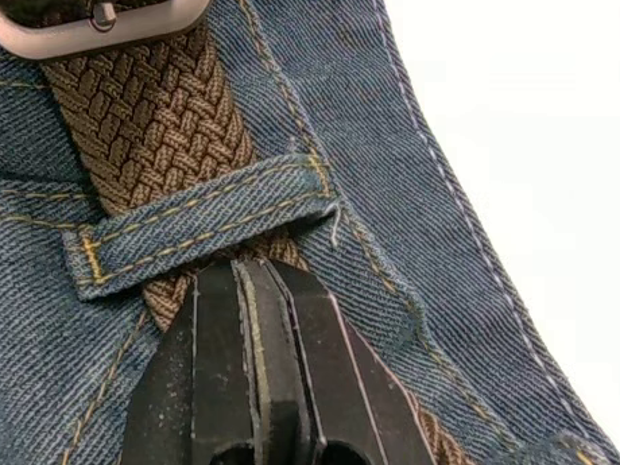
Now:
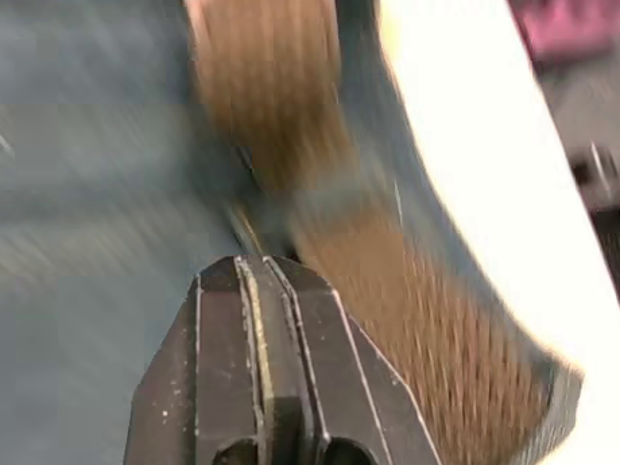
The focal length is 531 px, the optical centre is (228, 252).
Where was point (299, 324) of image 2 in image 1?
moved
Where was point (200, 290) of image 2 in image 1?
on the gripper
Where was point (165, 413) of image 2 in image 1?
on the gripper
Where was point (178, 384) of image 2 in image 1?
on the gripper
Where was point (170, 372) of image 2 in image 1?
on the gripper
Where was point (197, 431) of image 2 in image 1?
on the gripper
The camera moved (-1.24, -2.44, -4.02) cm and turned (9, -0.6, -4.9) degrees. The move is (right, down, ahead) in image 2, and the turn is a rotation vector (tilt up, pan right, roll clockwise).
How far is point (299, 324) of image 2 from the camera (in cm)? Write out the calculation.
Same point in image 1: it moved, so can't triangulate
Estimated depth ≈ 6.9 cm
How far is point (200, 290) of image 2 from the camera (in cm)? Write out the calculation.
Same point in image 1: it moves with the camera, so can't triangulate
Estimated depth ≈ 7.4 cm
